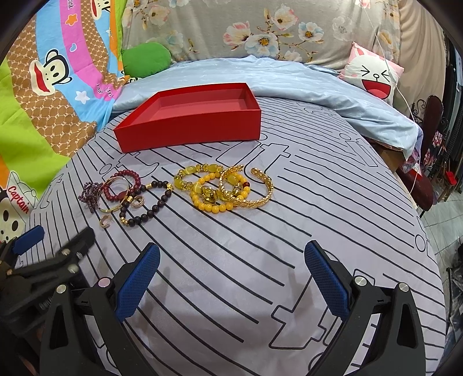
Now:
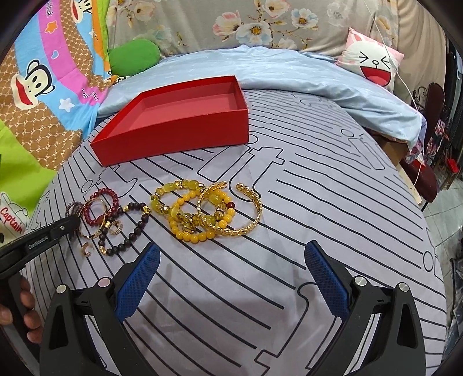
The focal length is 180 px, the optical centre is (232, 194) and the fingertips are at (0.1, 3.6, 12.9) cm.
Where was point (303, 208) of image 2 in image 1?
[307, 190]
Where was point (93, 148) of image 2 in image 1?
[116, 134]
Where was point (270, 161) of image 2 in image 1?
[278, 154]
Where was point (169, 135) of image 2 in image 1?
[190, 127]
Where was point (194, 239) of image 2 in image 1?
[215, 209]
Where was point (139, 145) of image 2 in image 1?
[160, 135]
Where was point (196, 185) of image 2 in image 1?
[217, 168]
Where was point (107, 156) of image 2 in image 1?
[128, 142]
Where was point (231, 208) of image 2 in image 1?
[247, 186]
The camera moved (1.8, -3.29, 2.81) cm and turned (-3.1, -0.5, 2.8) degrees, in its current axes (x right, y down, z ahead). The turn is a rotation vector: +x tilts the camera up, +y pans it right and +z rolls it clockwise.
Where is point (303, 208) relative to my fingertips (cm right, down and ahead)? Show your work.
In image 1: (307, 190)
Lens distortion: small
With the camera's turn undone = (307, 190) rotated by (3.1, 0.5, -2.8) degrees = (309, 176)
Disparity in y = 176 - 208 = -32 px
Pixels from centre = 176 - 194 = -18 px
Depth = (focal length * move down - pixels from centre * move ahead) / disparity = (180 * (-3.29) - (-18) * 2.81) / (-32) = (-592.2 - (-50.58)) / (-32) = -541.62 / (-32) = 16.9 cm
Right of the camera: about 7.1 cm
Down from the camera: about 1.4 cm
Offset = (right, down, depth) - fingertips = (7.1, 1.4, 16.9) - (0.1, 3.6, 12.9) = (7.0, -2.2, 4.0) cm
Between the fingers? no
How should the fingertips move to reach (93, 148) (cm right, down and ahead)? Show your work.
In image 1: (116, 134)
Lens distortion: too large to triangulate
Depth by eye: about 20.9 cm
Right of the camera: about -21.3 cm
Down from the camera: about -7.1 cm
Offset = (right, down, depth) - fingertips = (-21.3, -7.1, 20.9) - (0.1, 3.6, 12.9) = (-21.4, -10.7, 8.0) cm
Between the fingers? no
